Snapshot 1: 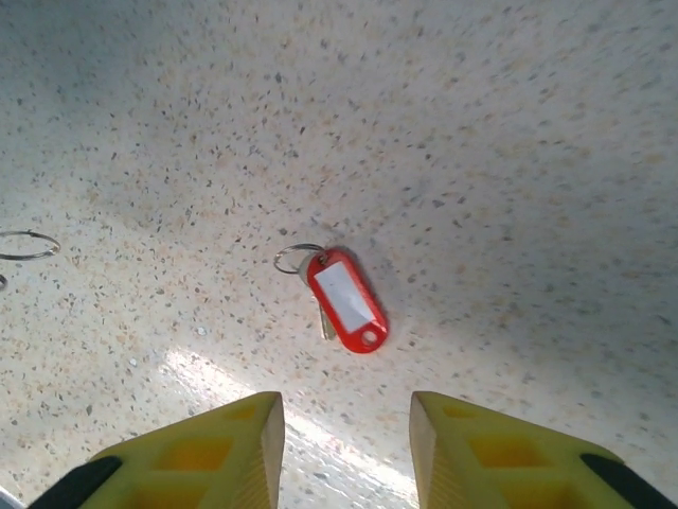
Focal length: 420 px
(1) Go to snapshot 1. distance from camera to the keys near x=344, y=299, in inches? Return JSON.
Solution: {"value_in": 7.2}
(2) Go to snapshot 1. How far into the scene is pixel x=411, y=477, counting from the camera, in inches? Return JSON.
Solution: {"value_in": 6.9}
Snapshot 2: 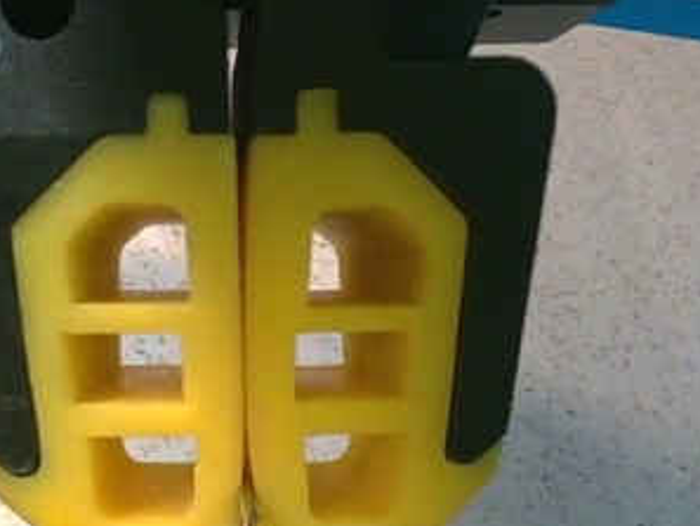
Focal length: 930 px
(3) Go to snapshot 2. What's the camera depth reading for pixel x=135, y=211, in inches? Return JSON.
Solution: {"value_in": 3.1}
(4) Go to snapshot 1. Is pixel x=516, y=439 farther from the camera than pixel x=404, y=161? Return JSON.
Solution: {"value": false}
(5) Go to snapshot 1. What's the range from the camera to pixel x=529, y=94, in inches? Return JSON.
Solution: {"value_in": 6.8}
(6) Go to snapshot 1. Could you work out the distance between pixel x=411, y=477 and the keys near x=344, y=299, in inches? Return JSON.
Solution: {"value_in": 3.2}
